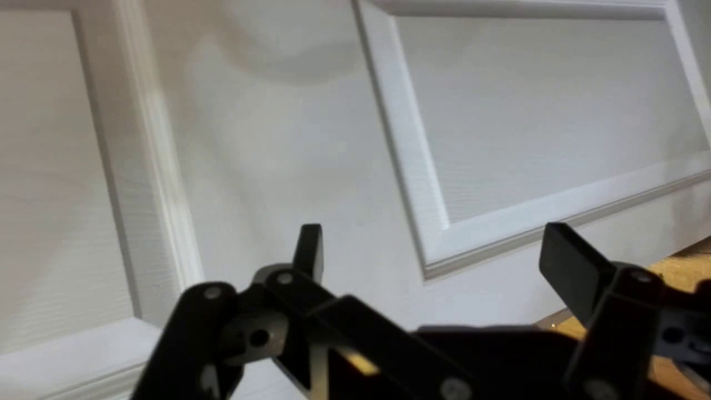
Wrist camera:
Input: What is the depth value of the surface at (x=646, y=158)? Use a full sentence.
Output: The depth of the surface at (x=646, y=158) is 55.6 centimetres.
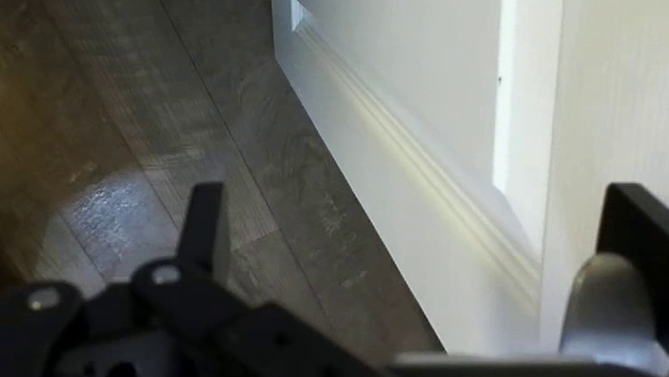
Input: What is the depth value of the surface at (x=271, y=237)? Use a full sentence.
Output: The depth of the surface at (x=271, y=237) is 120.5 centimetres.
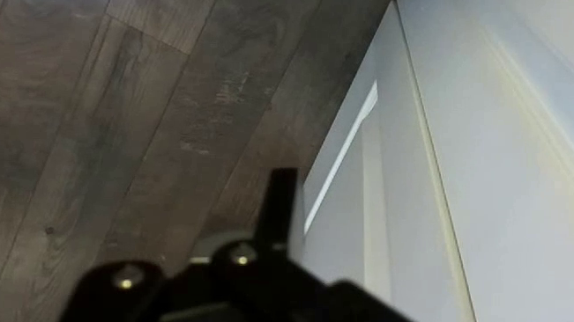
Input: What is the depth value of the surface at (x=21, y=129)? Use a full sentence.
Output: The depth of the surface at (x=21, y=129) is 122.8 centimetres.
